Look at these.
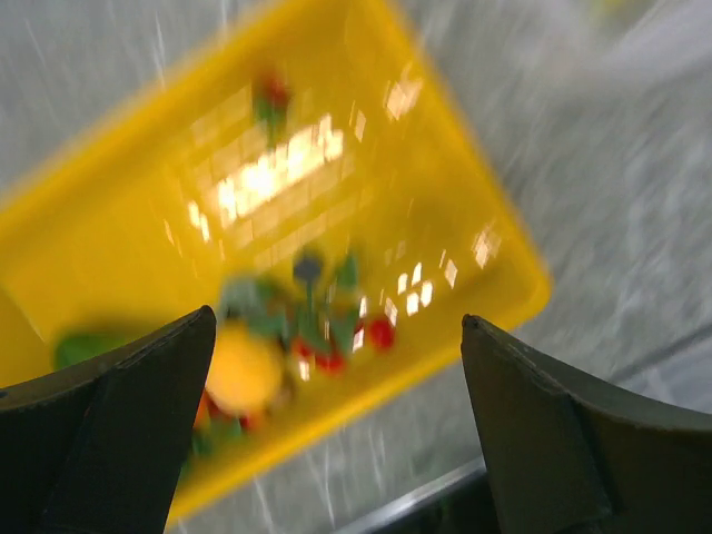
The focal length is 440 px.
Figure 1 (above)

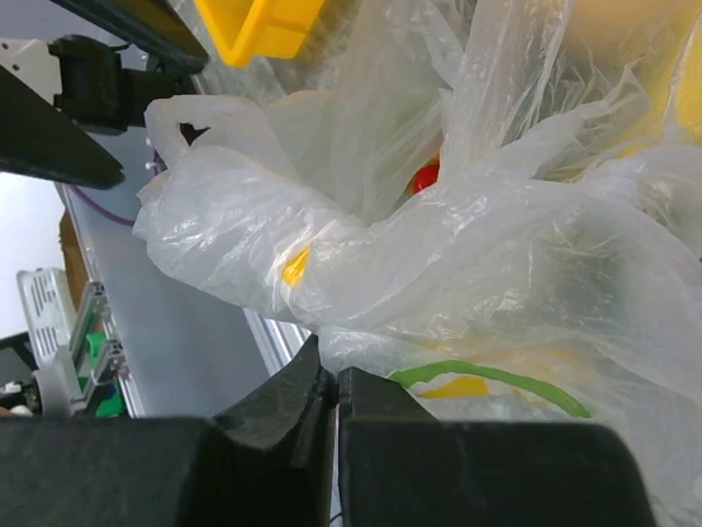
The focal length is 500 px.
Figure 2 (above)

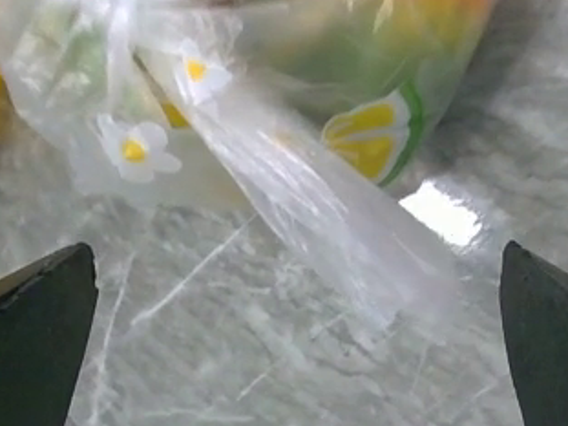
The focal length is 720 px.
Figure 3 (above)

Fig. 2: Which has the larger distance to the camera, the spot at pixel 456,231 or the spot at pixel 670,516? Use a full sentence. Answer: Given the spot at pixel 456,231 and the spot at pixel 670,516, the farther one from the lens is the spot at pixel 670,516.
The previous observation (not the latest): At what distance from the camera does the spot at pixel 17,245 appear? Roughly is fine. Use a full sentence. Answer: The camera depth at the spot at pixel 17,245 is 182cm.
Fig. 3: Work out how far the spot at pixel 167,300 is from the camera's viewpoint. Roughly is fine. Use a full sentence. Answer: The distance from the camera to the spot at pixel 167,300 is 46cm.
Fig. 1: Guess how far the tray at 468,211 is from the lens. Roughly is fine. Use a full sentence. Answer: The distance from the camera to the tray at 468,211 comes out to 32cm.
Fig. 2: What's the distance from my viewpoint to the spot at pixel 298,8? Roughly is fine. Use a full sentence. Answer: The distance between the lens and the spot at pixel 298,8 is 38cm.
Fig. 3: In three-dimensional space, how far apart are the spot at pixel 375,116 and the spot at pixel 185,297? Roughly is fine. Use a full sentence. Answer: From the spot at pixel 375,116 to the spot at pixel 185,297 it is 21cm.
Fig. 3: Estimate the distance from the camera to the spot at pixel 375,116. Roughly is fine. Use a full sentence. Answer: By my estimate, the spot at pixel 375,116 is 29cm from the camera.
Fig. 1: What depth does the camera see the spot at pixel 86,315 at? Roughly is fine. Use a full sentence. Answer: The distance between the lens and the spot at pixel 86,315 is 35cm.
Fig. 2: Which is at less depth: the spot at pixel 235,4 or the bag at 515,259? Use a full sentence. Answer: Of the spot at pixel 235,4 and the bag at 515,259, the shallower in depth is the bag at 515,259.
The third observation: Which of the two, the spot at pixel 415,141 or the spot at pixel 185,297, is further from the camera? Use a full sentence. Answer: Between the spot at pixel 415,141 and the spot at pixel 185,297, the greater distance from the camera belongs to the spot at pixel 185,297.
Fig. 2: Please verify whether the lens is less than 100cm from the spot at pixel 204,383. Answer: yes
